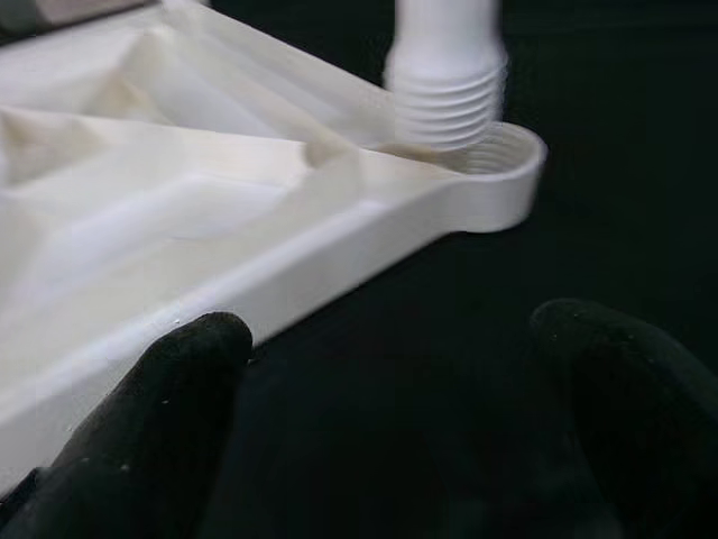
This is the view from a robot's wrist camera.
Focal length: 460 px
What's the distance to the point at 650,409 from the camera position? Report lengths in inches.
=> About 2.6in
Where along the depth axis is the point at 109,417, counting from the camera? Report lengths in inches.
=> About 2.4in
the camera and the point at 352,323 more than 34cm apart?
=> No
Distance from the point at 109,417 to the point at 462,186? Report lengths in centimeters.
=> About 19.0cm
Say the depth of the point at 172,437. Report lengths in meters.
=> About 0.065m
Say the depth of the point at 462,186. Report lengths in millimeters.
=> About 222mm
